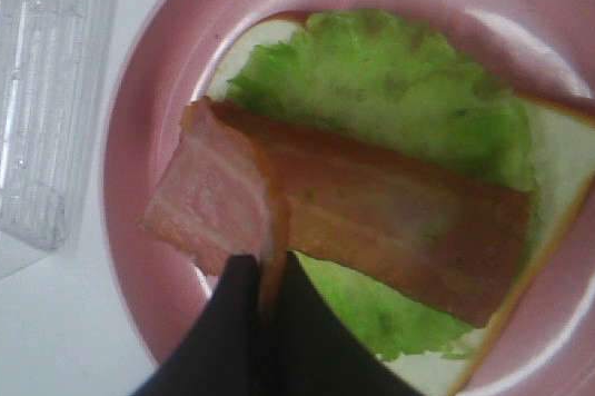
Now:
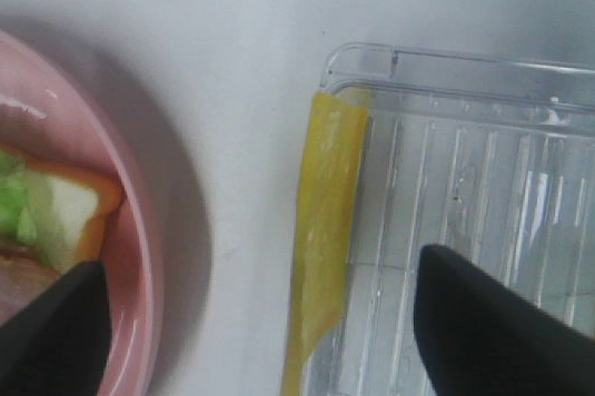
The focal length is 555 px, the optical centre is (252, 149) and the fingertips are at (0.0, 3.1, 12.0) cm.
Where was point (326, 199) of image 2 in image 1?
out of view
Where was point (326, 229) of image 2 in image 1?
out of view
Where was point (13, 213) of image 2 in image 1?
[495, 147]
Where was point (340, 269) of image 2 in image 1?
out of view
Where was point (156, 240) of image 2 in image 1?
out of view
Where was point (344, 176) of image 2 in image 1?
out of view
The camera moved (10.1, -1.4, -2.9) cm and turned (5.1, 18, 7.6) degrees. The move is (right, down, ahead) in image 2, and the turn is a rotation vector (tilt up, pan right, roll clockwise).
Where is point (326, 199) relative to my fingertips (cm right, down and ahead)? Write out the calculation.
Match in image 1: out of view, so can't triangulate
Depth by eye ≈ 15.1 cm
Right of the camera = (x - centre x) · depth / focal length = (326 - 252) · 15.1 / 555 = 2.0 cm
Down from the camera = (y - centre y) · depth / focal length = (199 - 149) · 15.1 / 555 = 1.4 cm
From the fingertips = (right, down, depth) - fingertips = (2.0, 1.4, 15.1) - (0.0, 3.1, 12.0) = (2.0, -1.7, 3.1) cm
Between the fingers? no
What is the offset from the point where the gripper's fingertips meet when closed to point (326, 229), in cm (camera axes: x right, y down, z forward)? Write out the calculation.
Match in image 1: out of view, so can't triangulate
Depth by eye ≈ 16.1 cm
Right of the camera = (x - centre x) · depth / focal length = (326 - 252) · 16.1 / 555 = 2.1 cm
Down from the camera = (y - centre y) · depth / focal length = (229 - 149) · 16.1 / 555 = 2.3 cm
From the fingertips = (right, down, depth) - fingertips = (2.1, 2.3, 16.1) - (0.0, 3.1, 12.0) = (2.1, -0.8, 4.1) cm
Between the fingers? no
